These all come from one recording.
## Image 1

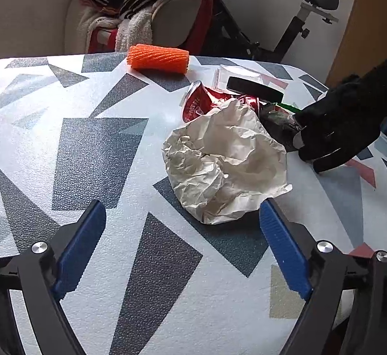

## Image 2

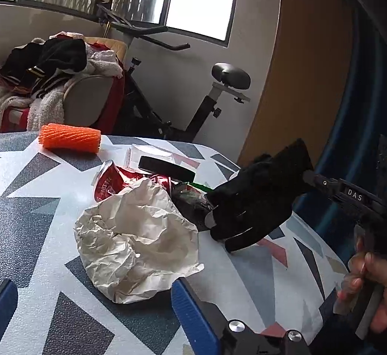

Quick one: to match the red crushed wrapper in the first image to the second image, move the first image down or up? down
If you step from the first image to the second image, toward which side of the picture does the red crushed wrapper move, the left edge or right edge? left edge
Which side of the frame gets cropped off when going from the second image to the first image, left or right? right
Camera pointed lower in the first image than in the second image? yes
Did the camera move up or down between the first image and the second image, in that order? up
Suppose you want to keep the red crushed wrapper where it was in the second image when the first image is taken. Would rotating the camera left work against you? yes
